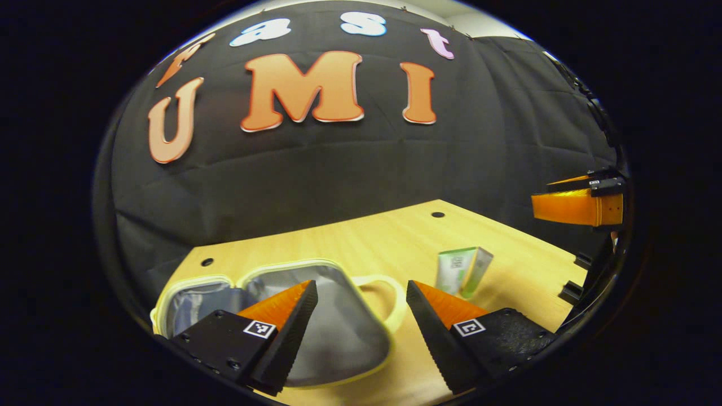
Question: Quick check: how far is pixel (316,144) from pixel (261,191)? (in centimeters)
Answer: I get 24.1 cm.

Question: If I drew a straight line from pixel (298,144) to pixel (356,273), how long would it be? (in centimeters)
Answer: That's roughly 43.3 cm.

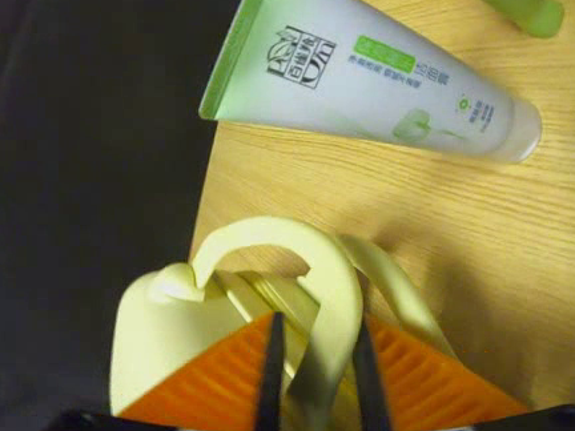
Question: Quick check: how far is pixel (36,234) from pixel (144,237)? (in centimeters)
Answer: I get 14.1 cm.

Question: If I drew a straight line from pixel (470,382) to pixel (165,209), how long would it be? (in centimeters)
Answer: That's roughly 49.1 cm.

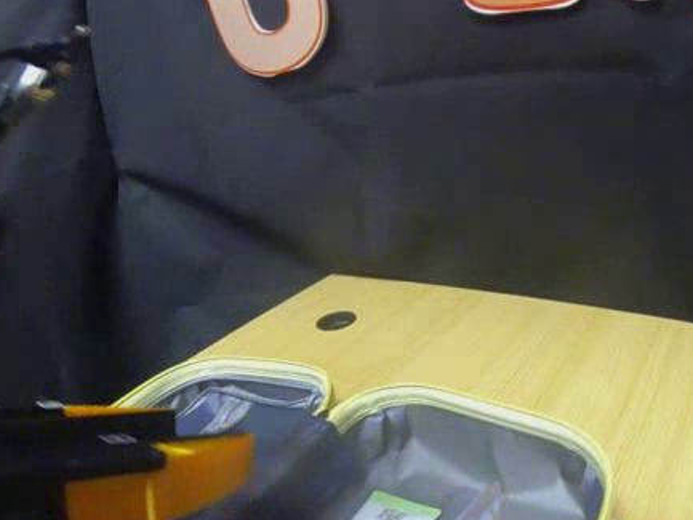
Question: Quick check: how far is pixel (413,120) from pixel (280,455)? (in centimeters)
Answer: I get 42.3 cm.

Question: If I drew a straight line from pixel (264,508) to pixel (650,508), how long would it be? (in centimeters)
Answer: That's roughly 25.3 cm.

